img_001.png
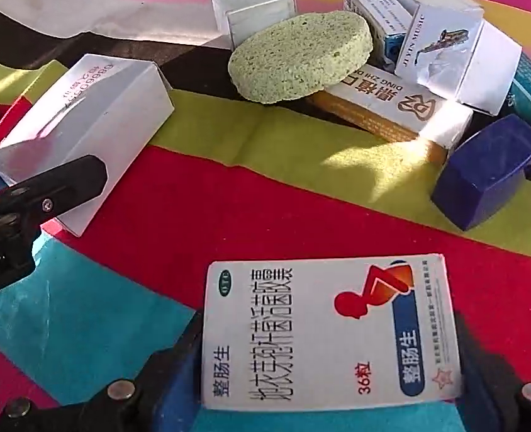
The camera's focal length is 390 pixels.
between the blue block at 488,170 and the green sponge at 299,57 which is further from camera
The green sponge

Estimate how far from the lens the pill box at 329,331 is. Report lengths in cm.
About 9.1 centimeters

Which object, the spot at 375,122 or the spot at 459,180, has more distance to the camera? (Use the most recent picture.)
The spot at 375,122

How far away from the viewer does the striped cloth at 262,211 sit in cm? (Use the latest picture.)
About 16.4 centimeters

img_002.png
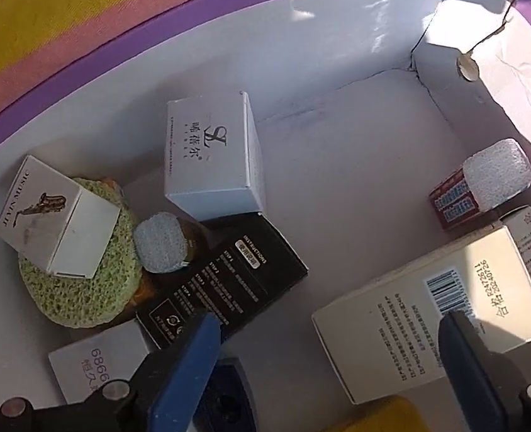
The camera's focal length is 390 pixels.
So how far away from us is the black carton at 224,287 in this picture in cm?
About 18.3 centimeters

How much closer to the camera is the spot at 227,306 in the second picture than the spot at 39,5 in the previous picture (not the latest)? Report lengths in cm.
12.4 centimeters

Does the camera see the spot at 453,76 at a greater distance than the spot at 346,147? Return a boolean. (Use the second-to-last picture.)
False

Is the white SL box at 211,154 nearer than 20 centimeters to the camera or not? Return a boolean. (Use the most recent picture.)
True

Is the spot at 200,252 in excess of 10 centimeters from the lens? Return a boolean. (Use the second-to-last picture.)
True

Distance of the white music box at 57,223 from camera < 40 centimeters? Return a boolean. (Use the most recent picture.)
True

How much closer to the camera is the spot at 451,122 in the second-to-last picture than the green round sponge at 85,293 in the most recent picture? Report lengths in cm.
2.7 centimeters

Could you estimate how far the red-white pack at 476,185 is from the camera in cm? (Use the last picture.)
About 16.6 centimeters

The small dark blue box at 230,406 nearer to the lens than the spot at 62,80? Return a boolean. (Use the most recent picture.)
False

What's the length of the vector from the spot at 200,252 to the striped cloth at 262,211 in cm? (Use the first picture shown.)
About 3.1 centimeters

